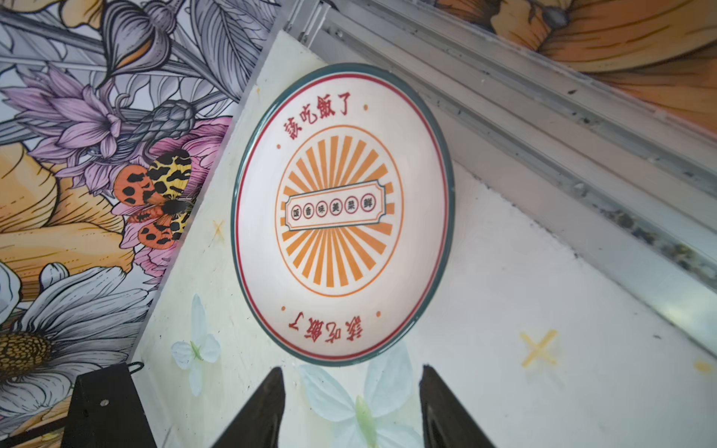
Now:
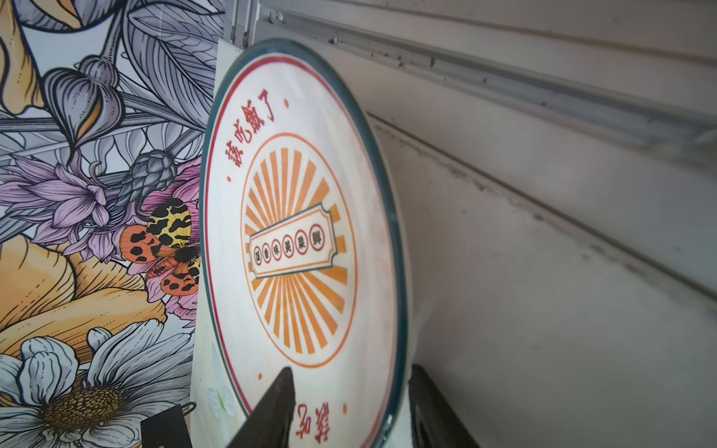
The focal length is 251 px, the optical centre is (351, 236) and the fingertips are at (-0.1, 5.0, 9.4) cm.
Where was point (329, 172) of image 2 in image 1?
[390, 160]
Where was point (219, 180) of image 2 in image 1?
[268, 144]
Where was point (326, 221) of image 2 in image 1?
[379, 192]
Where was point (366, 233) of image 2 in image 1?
[416, 203]
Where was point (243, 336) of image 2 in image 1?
[269, 276]
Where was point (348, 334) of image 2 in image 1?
[384, 268]
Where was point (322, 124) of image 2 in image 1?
[396, 129]
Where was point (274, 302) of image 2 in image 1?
[309, 249]
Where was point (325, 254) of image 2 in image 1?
[374, 214]
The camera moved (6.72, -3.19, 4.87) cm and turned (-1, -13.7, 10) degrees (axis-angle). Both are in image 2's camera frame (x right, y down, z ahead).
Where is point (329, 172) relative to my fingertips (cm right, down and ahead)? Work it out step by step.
In image 1: (390, 160)
Lens distortion: small
Corrected for the turn = (390, 160) rotated by (1, 13.7, -10) degrees = (440, 139)
Parallax in x = 440 - 329 = 111 px
Pixels from centre = 440 - 351 = 89 px
Depth = (focal length * move right - pixels from centre * move ahead) / parallax = (251 * 6.72 - 89 * 4.87) / 111 = (1686.72 - 433.43) / 111 = 1253.29 / 111 = 11.3 cm
Right of the camera ~ -1.0 cm
Down from the camera ~ -2.7 cm
Offset = (right, down, depth) - fingertips = (-1.0, -2.7, 11.3) - (-0.1, 5.0, 9.4) = (-0.9, -7.7, 1.9) cm
Between the fingers? no
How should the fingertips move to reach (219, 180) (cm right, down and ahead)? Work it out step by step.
In image 1: (268, 144)
Lens distortion: small
Corrected for the turn = (268, 144) rotated by (1, 13.7, -10) degrees = (316, 154)
Parallax in x = 316 - 219 = 97 px
Pixels from centre = 316 - 351 = -35 px
Depth = (focal length * move right - pixels from centre * move ahead) / parallax = (251 * 6.72 - (-35) * 4.87) / 97 = (1686.72 - (-170.45)) / 97 = 1857.17 / 97 = 19.1 cm
Right of the camera ~ -10.0 cm
Down from the camera ~ -4.1 cm
Offset = (right, down, depth) - fingertips = (-10.0, -4.1, 19.1) - (-0.1, 5.0, 9.4) = (-9.9, -9.1, 9.7) cm
Between the fingers? no
